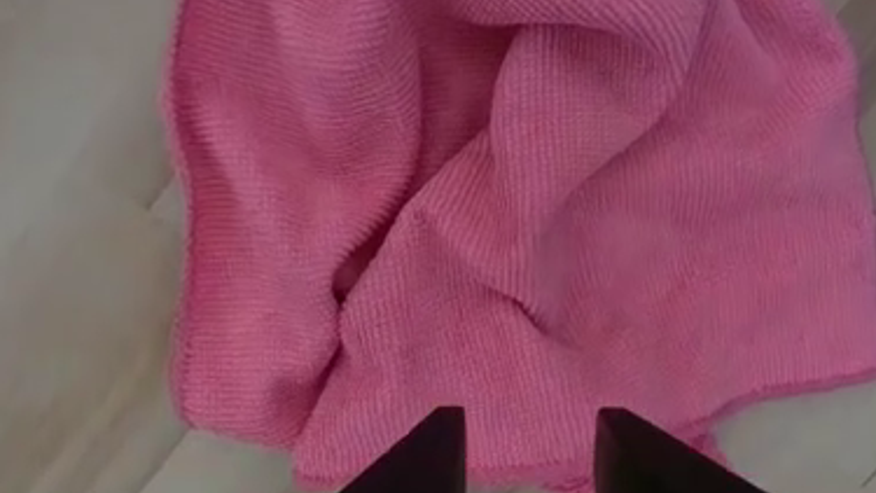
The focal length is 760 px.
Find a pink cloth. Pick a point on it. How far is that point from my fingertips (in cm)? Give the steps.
Where the fingertips would meet: pixel (540, 453), depth ≈ 11.0 cm
Pink cloth: pixel (508, 94), depth ≈ 18.9 cm
Ahead = object depth − fingertip depth = 18.9 − 11.0 = 7.9 cm
Right of the fingertips ≈ -0.1 cm
Down from the fingertips ≈ -7.6 cm
Distance = √(ahead² + right² + down²) = √(7.9² + (-0.1)² + (-7.6)²) = 11.0 cm
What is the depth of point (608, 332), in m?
0.215
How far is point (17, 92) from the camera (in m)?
0.204
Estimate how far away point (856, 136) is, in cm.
22.6
